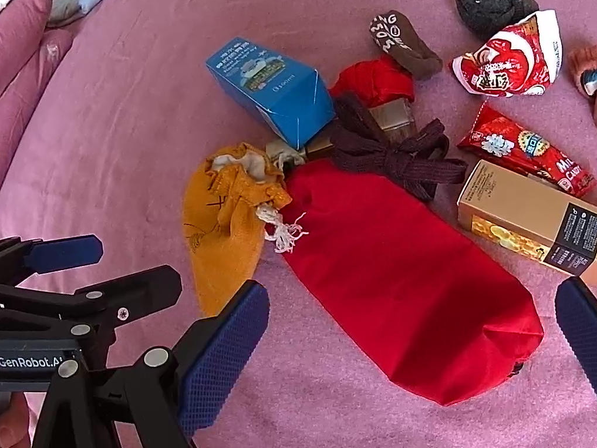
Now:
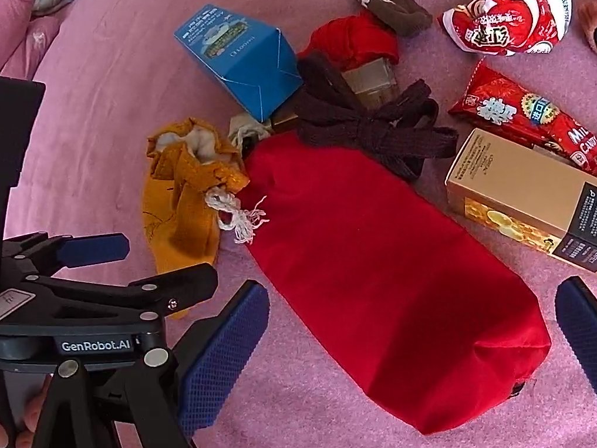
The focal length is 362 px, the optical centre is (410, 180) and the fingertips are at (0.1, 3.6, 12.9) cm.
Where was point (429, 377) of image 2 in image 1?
[446, 357]
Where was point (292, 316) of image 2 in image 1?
[324, 315]
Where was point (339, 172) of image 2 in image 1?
[367, 194]
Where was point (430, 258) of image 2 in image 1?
[444, 264]
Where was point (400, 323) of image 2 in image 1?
[420, 318]
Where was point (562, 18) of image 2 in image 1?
[553, 64]
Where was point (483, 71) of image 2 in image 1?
[486, 111]
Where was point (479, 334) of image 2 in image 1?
[486, 322]
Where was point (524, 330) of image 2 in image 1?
[521, 320]
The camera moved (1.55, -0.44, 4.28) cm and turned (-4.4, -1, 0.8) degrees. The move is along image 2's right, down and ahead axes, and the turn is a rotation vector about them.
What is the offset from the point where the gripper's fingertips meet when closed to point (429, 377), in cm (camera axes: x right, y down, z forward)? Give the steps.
Match in image 1: (446, 357)
Lens distortion: noticeable, but triangulation still works here
Corrected for the turn = (446, 357) rotated by (4.4, 1, -0.8) degrees = (453, 323)
Shift in y = 323 - 377 = -54 px
Pixels from centre = 323 - 180 = 143 px
Depth = (focal length × move down - pixels from centre × move ahead) / shift = (362 × (-0.44) - 143 × 4.28) / (-54) = (-159.28 - 612.04) / (-54) = -771.32 / (-54) = 14.3 cm
Right of the camera ≈ 0.8 cm
Down from the camera ≈ 8.7 cm
From the fingertips = (right, down, depth) - fingertips = (0.8, 8.7, 14.3) - (0.1, 3.6, 12.9) = (0.7, 5.1, 1.4) cm
If I closed now, would that point be between the fingertips? no
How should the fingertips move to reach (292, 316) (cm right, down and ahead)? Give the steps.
Match in image 1: (324, 315)
Lens distortion: too large to triangulate
Depth ≈ 19.4 cm
Right of the camera ≈ -7.0 cm
Down from the camera ≈ 8.0 cm
From the fingertips = (right, down, depth) - fingertips = (-7.0, 8.0, 19.4) - (0.1, 3.6, 12.9) = (-7.1, 4.4, 6.5) cm
If I closed now, would that point be between the fingertips? no
